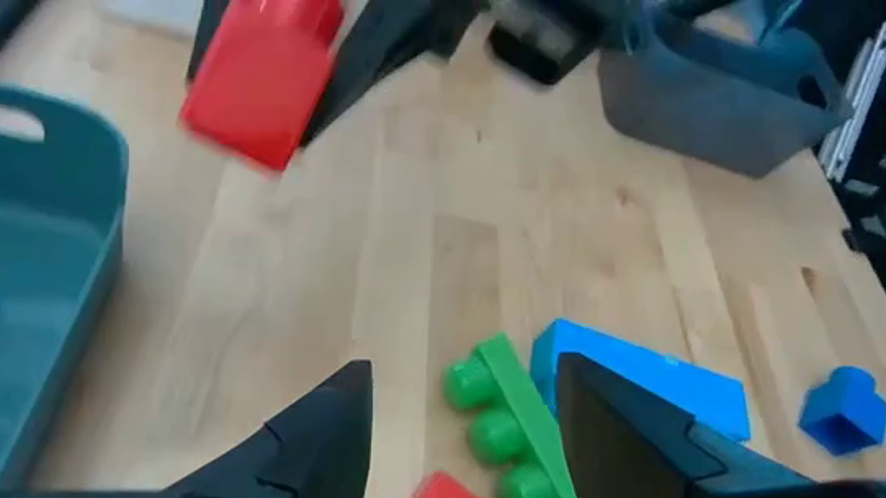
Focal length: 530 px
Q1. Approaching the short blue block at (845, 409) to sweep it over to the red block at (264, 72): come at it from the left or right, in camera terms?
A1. right

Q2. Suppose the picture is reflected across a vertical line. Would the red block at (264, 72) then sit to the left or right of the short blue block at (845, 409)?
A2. right

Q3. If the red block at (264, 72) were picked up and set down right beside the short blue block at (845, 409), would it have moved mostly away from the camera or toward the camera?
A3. away from the camera

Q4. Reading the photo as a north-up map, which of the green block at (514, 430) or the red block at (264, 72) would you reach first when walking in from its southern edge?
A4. the green block

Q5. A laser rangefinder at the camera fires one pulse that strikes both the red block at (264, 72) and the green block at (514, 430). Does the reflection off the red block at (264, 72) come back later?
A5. no

